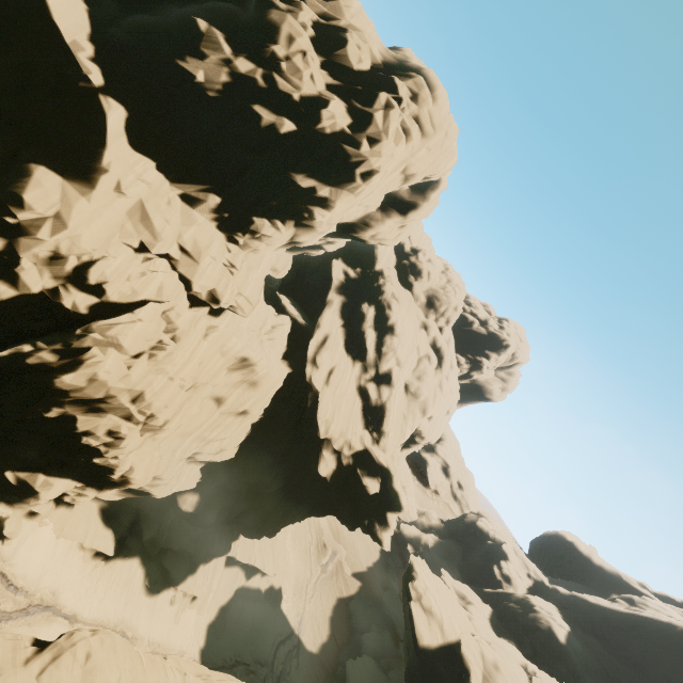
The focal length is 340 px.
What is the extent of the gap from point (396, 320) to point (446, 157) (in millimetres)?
19610

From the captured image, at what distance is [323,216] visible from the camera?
2084cm

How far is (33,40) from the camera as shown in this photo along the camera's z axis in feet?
48.2

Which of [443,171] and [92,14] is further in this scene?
[443,171]

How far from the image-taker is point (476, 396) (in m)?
72.0

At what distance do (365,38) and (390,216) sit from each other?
36.1ft

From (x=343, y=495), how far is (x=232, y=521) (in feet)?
36.2

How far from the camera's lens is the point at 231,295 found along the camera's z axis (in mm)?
19781

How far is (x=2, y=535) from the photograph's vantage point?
20234 mm

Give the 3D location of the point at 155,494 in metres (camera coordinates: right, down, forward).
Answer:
(-14.09, 11.59, 25.84)

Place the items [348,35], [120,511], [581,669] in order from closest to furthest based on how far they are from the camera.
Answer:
[348,35] < [120,511] < [581,669]

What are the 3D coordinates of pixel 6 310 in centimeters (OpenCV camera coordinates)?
(-1435, -135, 1465)

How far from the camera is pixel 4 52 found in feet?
48.7

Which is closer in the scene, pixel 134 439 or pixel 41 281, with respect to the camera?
pixel 41 281

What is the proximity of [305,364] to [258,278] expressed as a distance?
13.8m

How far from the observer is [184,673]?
654 inches

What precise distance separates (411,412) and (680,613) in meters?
65.8

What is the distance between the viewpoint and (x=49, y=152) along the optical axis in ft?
50.3

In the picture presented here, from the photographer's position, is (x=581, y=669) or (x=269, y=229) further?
(x=581, y=669)

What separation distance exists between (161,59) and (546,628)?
74.7 m

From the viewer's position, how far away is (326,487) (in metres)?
34.7

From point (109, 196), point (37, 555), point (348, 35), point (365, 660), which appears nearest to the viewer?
point (109, 196)

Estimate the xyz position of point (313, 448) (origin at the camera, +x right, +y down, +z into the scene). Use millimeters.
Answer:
(-2710, 10276, 32719)
